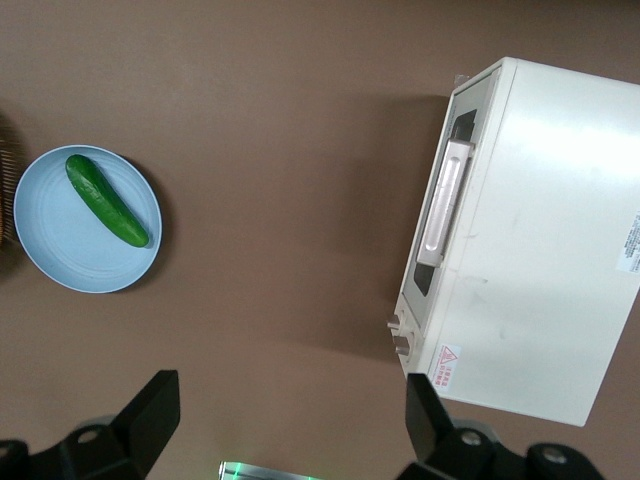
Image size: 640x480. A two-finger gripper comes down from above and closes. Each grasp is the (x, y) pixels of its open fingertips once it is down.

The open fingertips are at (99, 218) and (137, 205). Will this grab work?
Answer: Yes

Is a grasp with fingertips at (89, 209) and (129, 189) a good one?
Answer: Yes

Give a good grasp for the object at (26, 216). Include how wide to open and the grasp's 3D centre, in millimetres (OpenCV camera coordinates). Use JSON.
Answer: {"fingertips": [[95, 218], [138, 199]], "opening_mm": 78, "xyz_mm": [-320, -49, 590]}

